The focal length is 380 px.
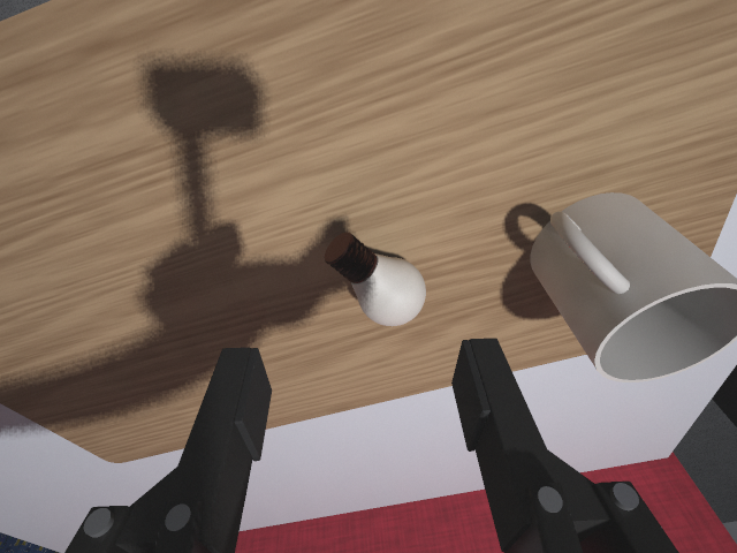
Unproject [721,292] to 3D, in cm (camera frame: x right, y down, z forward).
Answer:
(21.5, 0.9, 23.0)

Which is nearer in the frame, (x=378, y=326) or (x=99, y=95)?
(x=99, y=95)

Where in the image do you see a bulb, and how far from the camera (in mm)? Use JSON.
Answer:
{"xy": [378, 280], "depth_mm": 249}

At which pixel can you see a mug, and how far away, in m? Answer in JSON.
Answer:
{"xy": [645, 283], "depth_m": 0.206}

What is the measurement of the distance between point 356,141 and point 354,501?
58.8 cm

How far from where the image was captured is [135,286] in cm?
28.4

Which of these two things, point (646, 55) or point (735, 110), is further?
point (735, 110)

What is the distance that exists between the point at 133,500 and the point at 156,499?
607mm

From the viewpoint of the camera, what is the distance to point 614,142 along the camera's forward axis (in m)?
0.241

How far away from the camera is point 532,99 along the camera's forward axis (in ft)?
0.719

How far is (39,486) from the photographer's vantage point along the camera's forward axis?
48.3 cm

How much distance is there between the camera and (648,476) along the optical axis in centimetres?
58.8

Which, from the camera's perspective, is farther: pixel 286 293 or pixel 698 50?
pixel 286 293

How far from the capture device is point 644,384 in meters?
0.444

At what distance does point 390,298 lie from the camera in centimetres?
25.1

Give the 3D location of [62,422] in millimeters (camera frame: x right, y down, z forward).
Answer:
(-318, 151, 392)

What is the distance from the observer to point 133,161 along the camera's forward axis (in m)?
0.223

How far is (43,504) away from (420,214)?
2.134 ft

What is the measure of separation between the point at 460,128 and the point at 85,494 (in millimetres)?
647
